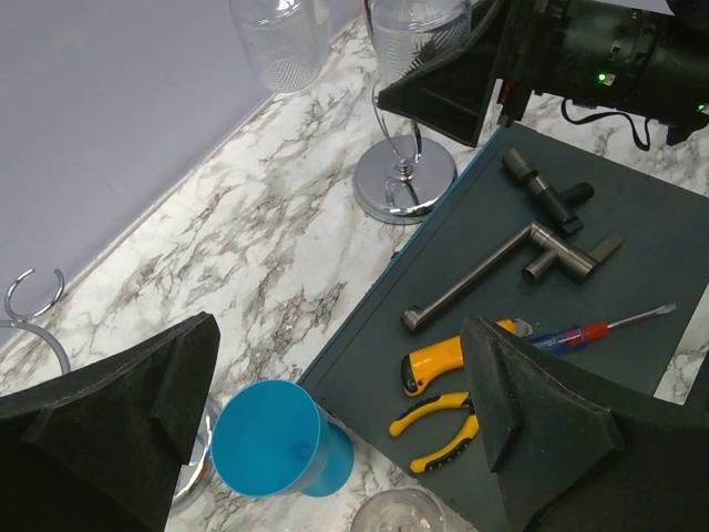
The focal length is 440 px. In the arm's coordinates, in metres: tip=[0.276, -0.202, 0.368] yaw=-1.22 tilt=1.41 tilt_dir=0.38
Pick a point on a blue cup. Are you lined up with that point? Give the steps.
Blue cup: at (277, 446)
Where the gripper would land if lowered vertically: (399, 456)
Error right in the image ≈ -0.107 m
Error up in the image ≈ 0.005 m
Image right, in the arm's axes = (cos(yaw), sin(yaw)) = (cos(-1.22), sin(-1.22)) = (0.344, -0.939)
Image up, in the arm's axes = (-sin(yaw), cos(yaw)) = (0.939, 0.344)
Move = error right · image right + error up · image up = -0.107 · (0.344, -0.939) + 0.005 · (0.939, 0.344) = (-0.032, 0.102) m
New position = tip + move = (0.276, -0.202) + (-0.032, 0.102) = (0.244, -0.100) m
Length of the move = √((-0.032)² + 0.102²) = 0.107 m
Lined up (within 0.02 m)? 0.107 ≥ 0.02, so no
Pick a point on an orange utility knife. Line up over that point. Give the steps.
Orange utility knife: at (424, 365)
Where the gripper would land if lowered vertically: (399, 456)
Error right in the image ≈ 0.029 m
Error up in the image ≈ 0.080 m
Image right, in the arm's axes = (cos(yaw), sin(yaw)) = (cos(-1.22), sin(-1.22)) = (0.344, -0.939)
Image up, in the arm's axes = (-sin(yaw), cos(yaw)) = (0.939, 0.344)
Move = error right · image right + error up · image up = 0.029 · (0.344, -0.939) + 0.080 · (0.939, 0.344) = (0.085, 0.000) m
New position = tip + move = (0.276, -0.202) + (0.085, 0.000) = (0.361, -0.202) m
Length of the move = √(0.085² + 0.000²) = 0.085 m
Lined up before moving (within 0.02 m)? 0.085 ≥ 0.02, so no
